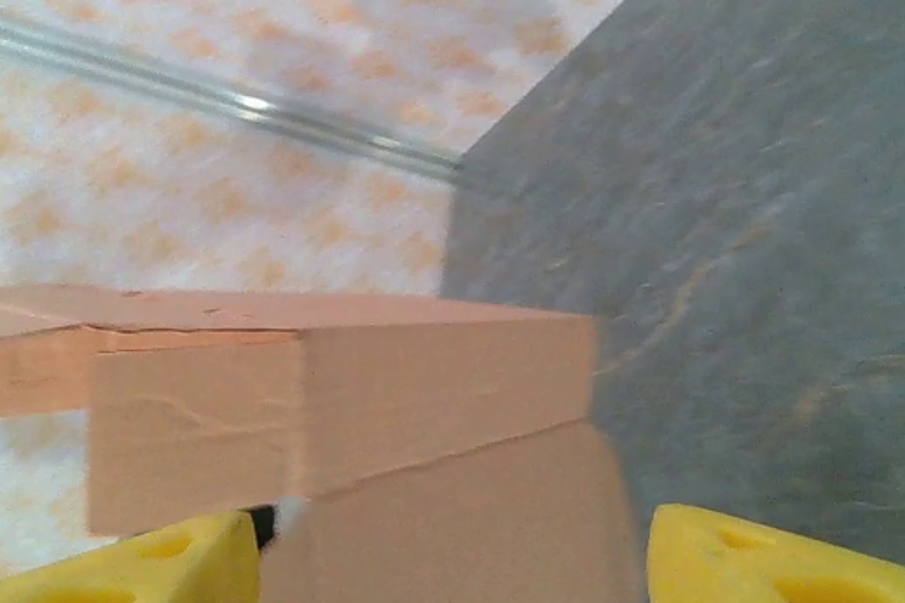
left/right distance from the fingertips to the salmon-orange cardboard box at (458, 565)
(in millimetres) Format: JSON Use signs: + is left.
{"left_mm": -3}
Measure how far the salmon-orange cardboard box sits above or below the gripper's centerline in the wrist view. (in millimetres) Format: JSON Positive means up.
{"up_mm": -86}
Along the approach direction, how far must the gripper still advance to reach the salmon-orange cardboard box (millimetres)? Format: JSON
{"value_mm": 71}
